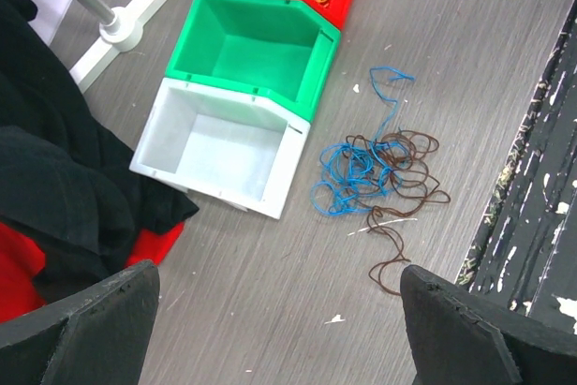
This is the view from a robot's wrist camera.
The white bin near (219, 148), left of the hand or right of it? Left.
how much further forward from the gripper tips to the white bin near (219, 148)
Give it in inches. About 13.2 inches.
